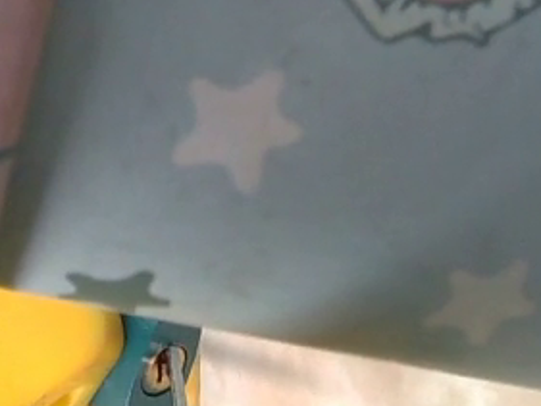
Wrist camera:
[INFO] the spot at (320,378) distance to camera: 22.0 centimeters
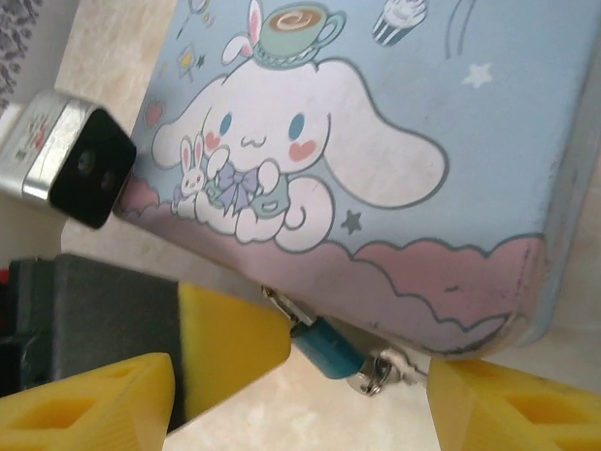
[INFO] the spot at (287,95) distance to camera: 11.7 centimeters
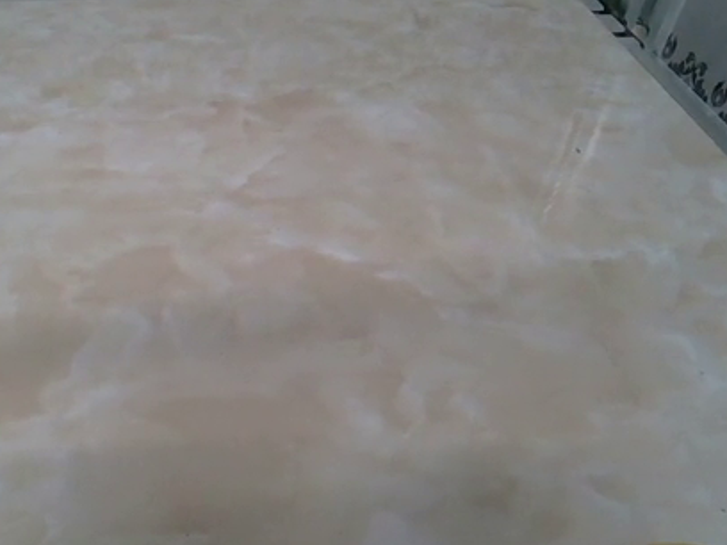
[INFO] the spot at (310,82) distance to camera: 33.8 centimeters
